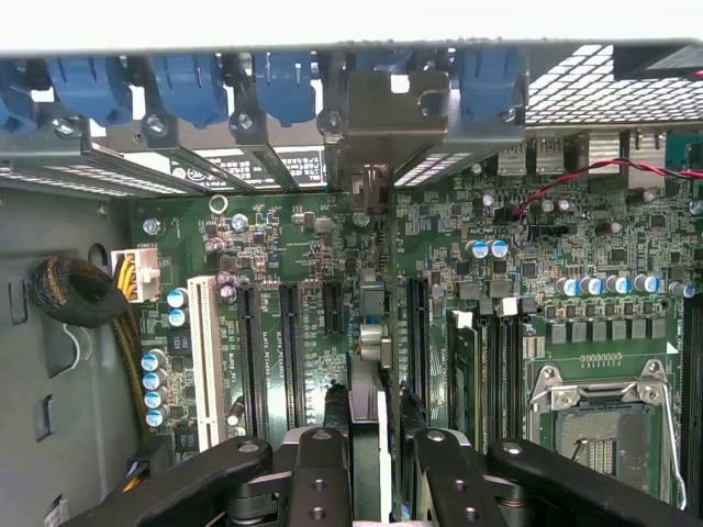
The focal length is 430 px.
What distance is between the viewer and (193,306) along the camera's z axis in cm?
19.8

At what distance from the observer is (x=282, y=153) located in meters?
0.116

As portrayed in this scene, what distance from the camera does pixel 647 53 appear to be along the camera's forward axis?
7.4 cm

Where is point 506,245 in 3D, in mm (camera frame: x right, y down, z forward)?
(77, -11, 214)

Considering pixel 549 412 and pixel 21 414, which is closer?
pixel 21 414

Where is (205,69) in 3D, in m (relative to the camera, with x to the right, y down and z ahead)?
(-0.028, -0.039, 0.084)

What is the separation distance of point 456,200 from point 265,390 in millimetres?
133

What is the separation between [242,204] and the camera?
20.8cm

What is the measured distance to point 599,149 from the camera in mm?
184

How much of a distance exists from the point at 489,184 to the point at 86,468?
21.6 centimetres

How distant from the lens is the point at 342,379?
21.4 cm

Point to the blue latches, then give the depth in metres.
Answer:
(188, 89), 0.085 metres

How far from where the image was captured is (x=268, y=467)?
0.097 metres

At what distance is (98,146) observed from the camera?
103 millimetres

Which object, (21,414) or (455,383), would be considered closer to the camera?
(21,414)

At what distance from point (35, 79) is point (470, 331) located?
0.168 metres

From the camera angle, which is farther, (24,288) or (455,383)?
(455,383)

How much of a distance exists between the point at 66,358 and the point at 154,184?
0.246 ft

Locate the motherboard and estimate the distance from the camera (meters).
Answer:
(287, 243), 0.210 meters
